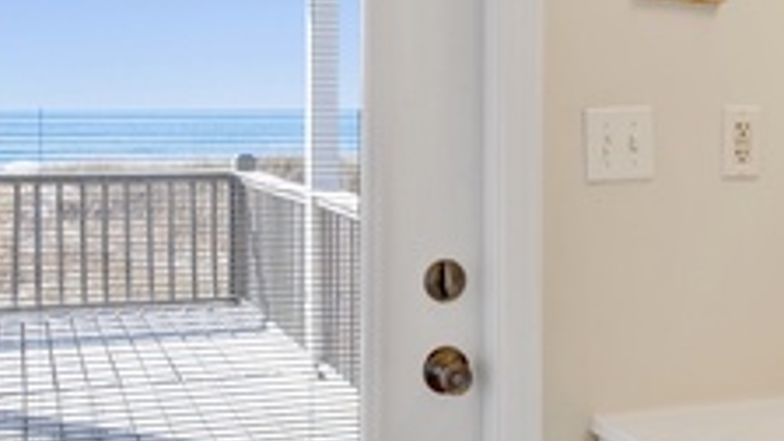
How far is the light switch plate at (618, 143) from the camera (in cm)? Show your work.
Edge pixels: (618, 106), (618, 181)
True span ≈ 12.0 cm
Apparent span = 181 - 106 = 75 px
Focal length ≈ 1240 px
Depth = focal length * true span / apparent span = 1240 * 12.0 / 75 = 198.4 cm
